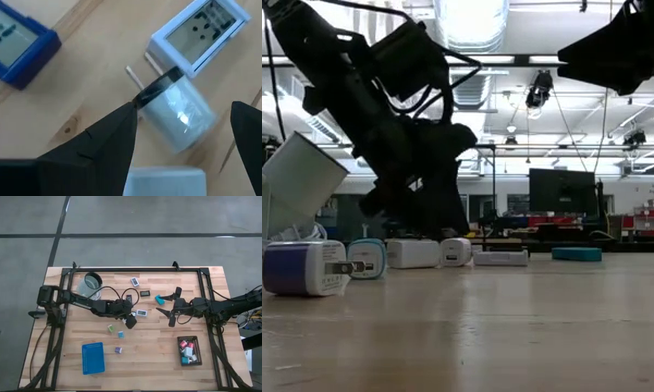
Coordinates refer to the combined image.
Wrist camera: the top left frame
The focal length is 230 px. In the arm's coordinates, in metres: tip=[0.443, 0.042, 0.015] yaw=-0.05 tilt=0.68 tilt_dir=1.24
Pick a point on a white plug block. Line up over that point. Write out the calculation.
White plug block: pixel (177, 110)
Going straight down, the gripper lands at: (185, 109)
Offset right in the picture ≈ -0.005 m
Offset up in the picture ≈ 0.000 m
Picture right, in the arm's axes = (cos(yaw), sin(yaw)) = (cos(-0.05), sin(-0.05)) = (0.999, -0.050)
Picture up, in the arm's axes = (-sin(yaw), cos(yaw)) = (0.050, 0.999)
Move = offset right · picture right + offset up · picture up = -0.005 · (0.999, -0.050) + 0.000 · (0.050, 0.999) = (-0.005, 0.000) m
New position = tip + move = (0.443, 0.042) + (-0.005, 0.000) = (0.438, 0.042) m
Length of the move = √((-0.005)² + 0.000²) = 0.005 m
Lined up before the move (within 0.02 m)? 0.005 < 0.02, so yes
